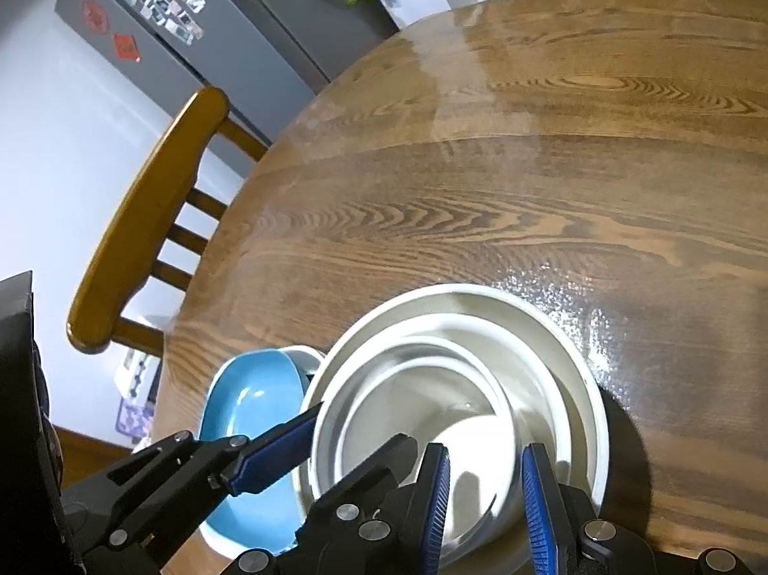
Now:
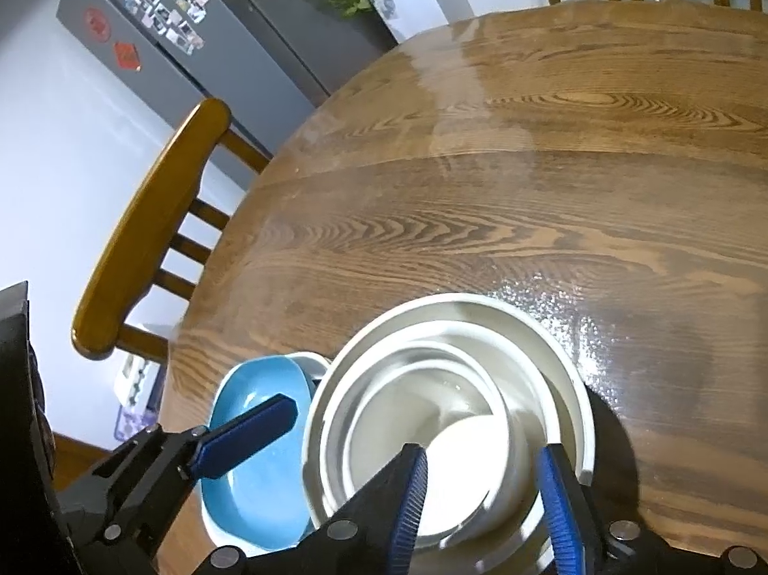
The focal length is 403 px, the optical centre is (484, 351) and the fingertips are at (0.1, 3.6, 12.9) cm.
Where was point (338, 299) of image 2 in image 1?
[334, 289]
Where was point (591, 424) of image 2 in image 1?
[605, 425]
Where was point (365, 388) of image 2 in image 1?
[359, 386]
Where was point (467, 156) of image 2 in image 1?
[470, 141]
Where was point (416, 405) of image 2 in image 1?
[416, 403]
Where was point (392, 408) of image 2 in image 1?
[388, 407]
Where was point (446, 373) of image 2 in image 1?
[445, 370]
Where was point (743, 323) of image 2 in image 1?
[760, 318]
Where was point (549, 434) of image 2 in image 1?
[558, 435]
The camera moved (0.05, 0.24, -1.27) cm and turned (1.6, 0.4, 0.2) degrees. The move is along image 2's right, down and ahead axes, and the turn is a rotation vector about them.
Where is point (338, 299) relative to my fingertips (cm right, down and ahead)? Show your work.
In image 1: (334, 289)
Lens distortion: small
With the camera's turn undone = (334, 289) rotated by (-1.6, -0.4, -0.2) degrees = (331, 301)
Shift in x = 331 - 338 = -7 px, too small to triangulate
Estimated depth ≈ 29.5 cm
Right of the camera ≈ -11.3 cm
Down from the camera ≈ -4.0 cm
From the fingertips = (right, down, depth) - fingertips = (-11.3, -4.0, 29.5) - (0.1, 3.6, 12.9) = (-11.4, -7.6, 16.6) cm
If I closed now, would that point be between the fingertips? no
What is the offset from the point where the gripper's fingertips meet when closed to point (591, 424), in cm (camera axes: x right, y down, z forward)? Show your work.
In image 1: (605, 425)
Lens distortion: small
With the camera's turn undone = (605, 425) rotated by (-1.6, -0.4, -0.2) degrees = (603, 436)
Shift in x = 603 - 591 = 12 px
Pixels from centre = 603 - 484 = 119 px
Depth = (focal length * move right - pixels from centre * move ahead) / shift = (403 * 0.05 - 119 * (-1.27)) / 12 = (20.15 - (-151.13)) / 12 = 171.28 / 12 = 14.3 cm
Right of the camera ≈ 3.9 cm
Down from the camera ≈ 2.7 cm
From the fingertips = (right, down, depth) - fingertips = (3.9, 2.7, 14.3) - (0.1, 3.6, 12.9) = (3.8, -0.9, 1.4) cm
If I closed now, would that point be between the fingertips? maybe
